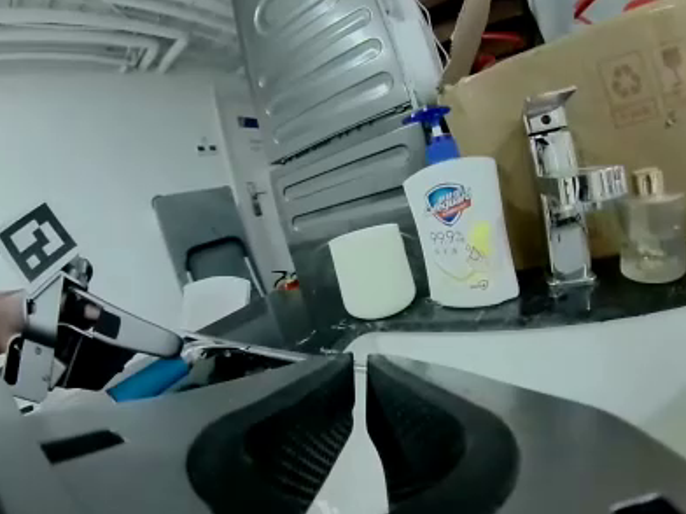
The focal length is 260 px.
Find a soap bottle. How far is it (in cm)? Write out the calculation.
Location: (461, 233)
Edges: (414, 215), (500, 198)
Span in pixels = sqrt((500 - 414)^2 + (215 - 198)^2) = 88 px
True span ≈ 8.4 cm
Depth = focal length * true span / span in pixels = 260 * 8.4 / 88 = 24.8 cm
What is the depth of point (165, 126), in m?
1.861
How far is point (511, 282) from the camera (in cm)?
23.5
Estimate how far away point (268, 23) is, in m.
0.698
